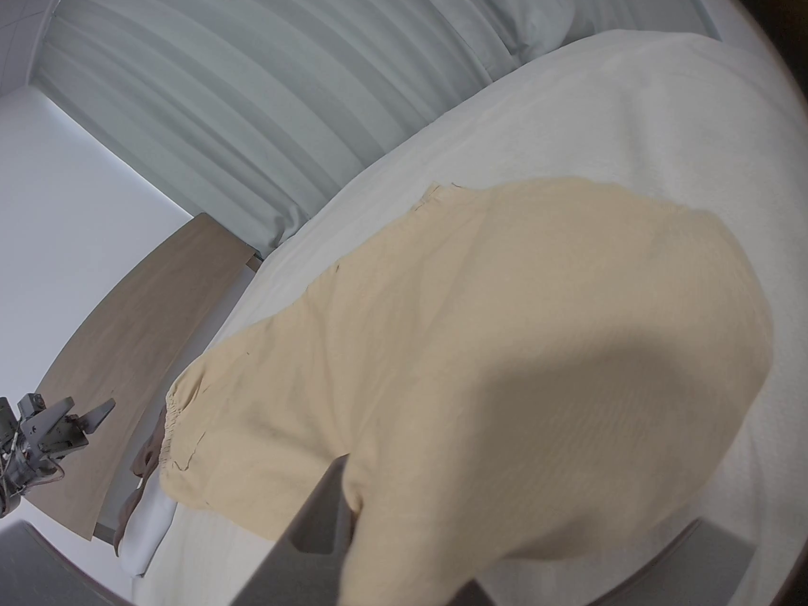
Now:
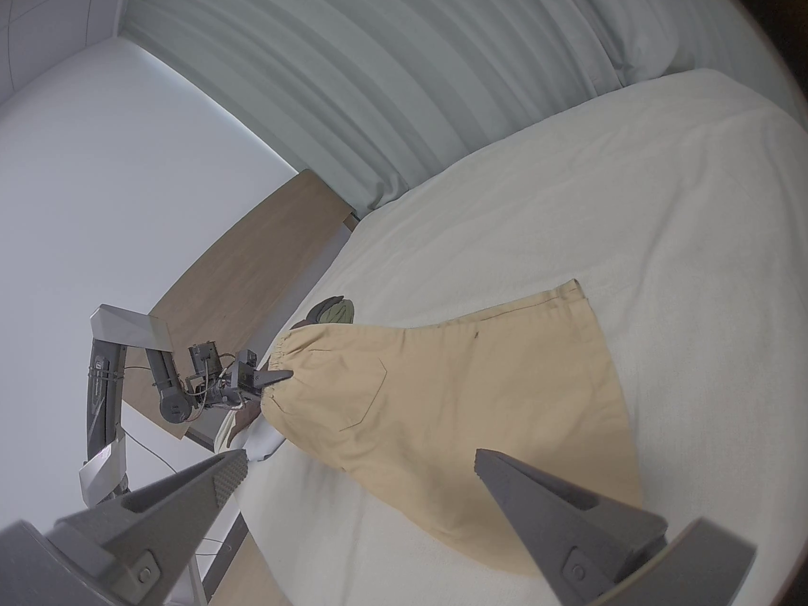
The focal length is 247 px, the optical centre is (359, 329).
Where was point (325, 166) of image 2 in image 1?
[219, 206]
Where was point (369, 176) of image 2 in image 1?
[266, 211]
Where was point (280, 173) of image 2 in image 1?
[176, 222]
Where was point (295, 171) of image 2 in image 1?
[190, 216]
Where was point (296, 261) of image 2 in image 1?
[192, 315]
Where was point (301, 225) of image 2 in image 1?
[197, 273]
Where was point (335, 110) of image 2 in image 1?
[223, 144]
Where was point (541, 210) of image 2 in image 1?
[434, 179]
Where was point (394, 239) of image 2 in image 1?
[281, 270]
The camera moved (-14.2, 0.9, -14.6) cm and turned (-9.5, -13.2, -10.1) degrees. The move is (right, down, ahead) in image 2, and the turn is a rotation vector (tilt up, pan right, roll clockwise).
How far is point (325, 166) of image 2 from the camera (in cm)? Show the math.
Same point in image 1: (219, 206)
Lens distortion: too large to triangulate
Depth by eye: about 123.0 cm
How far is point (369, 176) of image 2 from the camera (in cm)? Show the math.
Same point in image 1: (266, 211)
Lens distortion: too large to triangulate
Depth by eye: about 121.8 cm
